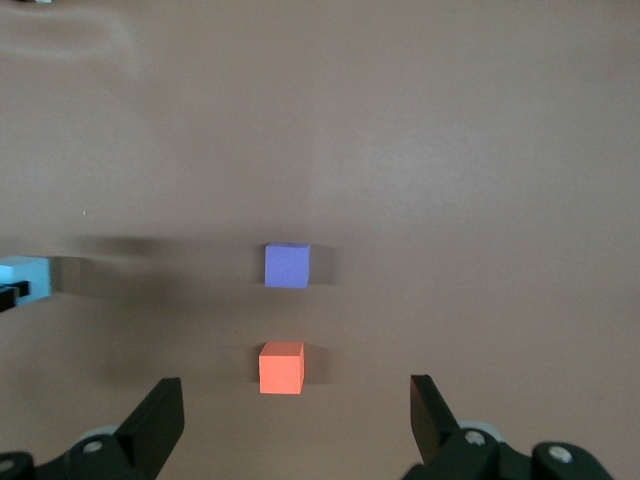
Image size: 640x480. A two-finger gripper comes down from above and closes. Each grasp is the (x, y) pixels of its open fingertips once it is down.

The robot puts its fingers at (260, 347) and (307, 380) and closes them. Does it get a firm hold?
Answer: Yes

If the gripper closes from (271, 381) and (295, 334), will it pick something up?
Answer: No

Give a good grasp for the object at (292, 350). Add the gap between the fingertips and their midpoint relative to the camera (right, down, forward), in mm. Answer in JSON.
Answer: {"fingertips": [[257, 365], [308, 366]], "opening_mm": 81, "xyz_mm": [-63, 197, 613]}

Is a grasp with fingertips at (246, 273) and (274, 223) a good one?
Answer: No

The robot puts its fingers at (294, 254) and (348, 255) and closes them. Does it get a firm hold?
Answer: No

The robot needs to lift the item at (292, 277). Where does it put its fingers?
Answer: [[262, 262], [316, 264]]

